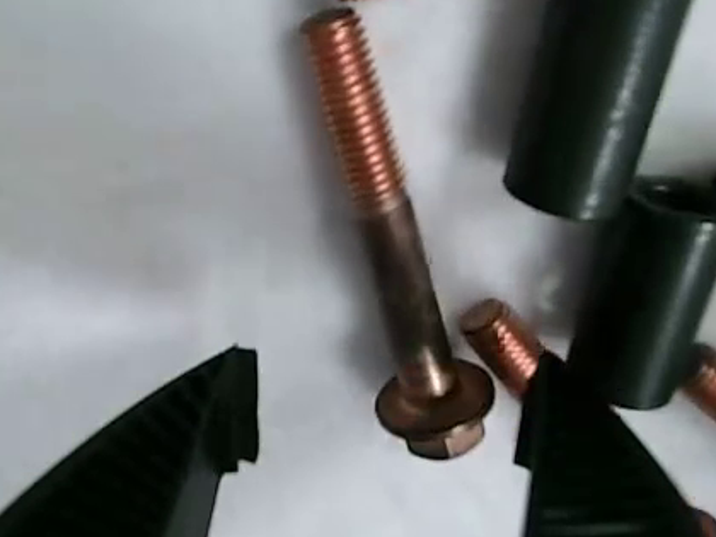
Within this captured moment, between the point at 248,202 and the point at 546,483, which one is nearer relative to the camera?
the point at 546,483

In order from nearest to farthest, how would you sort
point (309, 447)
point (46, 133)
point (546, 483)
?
point (546, 483) < point (46, 133) < point (309, 447)

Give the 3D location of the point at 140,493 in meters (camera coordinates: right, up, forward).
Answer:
(-0.027, -0.028, 0.094)

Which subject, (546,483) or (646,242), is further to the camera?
(646,242)

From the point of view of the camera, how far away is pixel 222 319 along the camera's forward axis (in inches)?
5.41

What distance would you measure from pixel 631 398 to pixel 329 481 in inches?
2.38

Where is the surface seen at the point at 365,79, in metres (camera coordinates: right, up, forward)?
(0.001, 0.028, 0.113)

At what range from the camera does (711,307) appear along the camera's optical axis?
0.144m

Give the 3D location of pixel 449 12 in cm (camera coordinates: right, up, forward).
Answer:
(1.4, 3.8, 11.7)

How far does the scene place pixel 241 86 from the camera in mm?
119

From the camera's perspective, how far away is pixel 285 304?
13.7cm

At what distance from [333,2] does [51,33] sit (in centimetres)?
4.3

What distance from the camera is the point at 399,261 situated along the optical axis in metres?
0.126

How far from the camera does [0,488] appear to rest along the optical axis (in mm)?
151

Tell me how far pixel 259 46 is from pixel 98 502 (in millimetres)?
69

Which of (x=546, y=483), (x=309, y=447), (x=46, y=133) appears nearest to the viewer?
(x=546, y=483)

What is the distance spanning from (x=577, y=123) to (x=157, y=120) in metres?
0.063

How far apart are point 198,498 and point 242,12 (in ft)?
0.232

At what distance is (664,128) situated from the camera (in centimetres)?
12.8

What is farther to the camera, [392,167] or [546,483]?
[392,167]

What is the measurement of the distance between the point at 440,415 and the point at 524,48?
62mm

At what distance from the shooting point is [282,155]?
0.125 meters

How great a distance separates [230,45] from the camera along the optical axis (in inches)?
4.58
